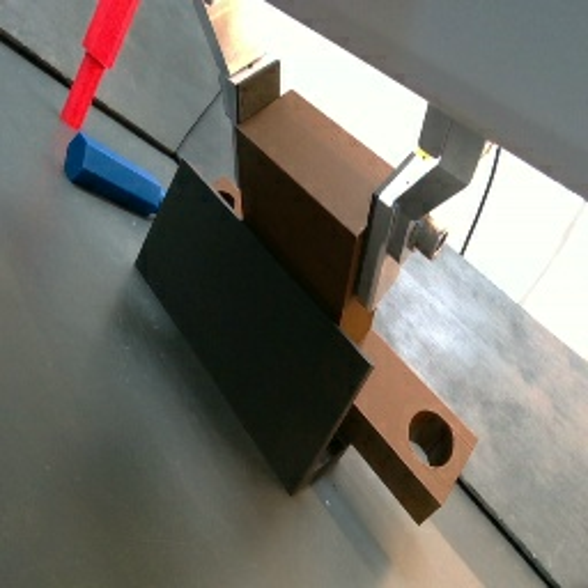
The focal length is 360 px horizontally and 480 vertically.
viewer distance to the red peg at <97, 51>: 10.6 inches
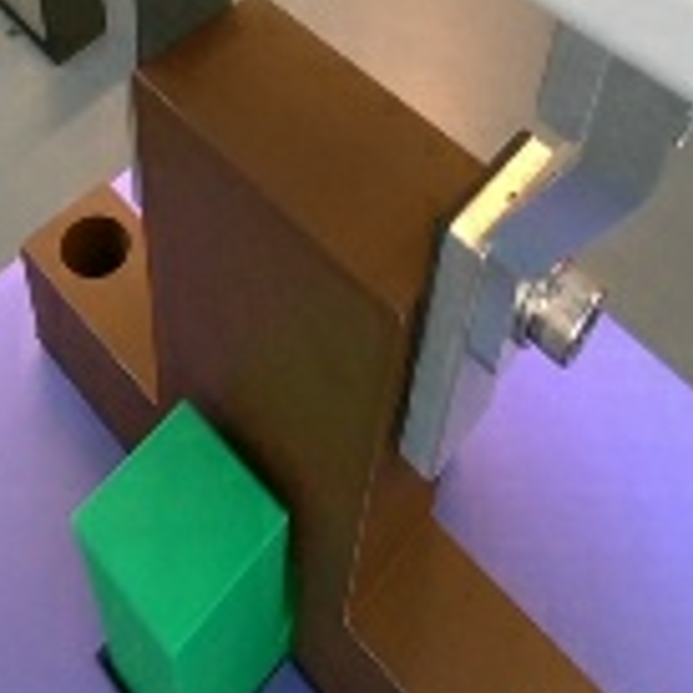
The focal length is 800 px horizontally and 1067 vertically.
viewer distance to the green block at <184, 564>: 5.6 inches
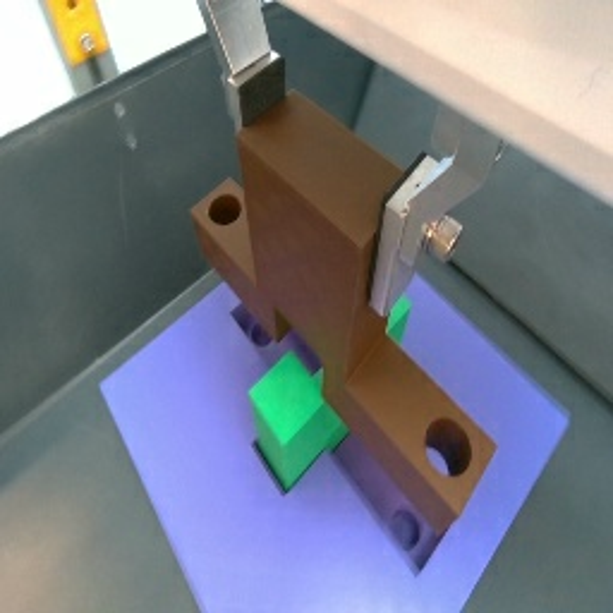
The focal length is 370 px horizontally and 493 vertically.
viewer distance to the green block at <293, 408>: 7.7 inches
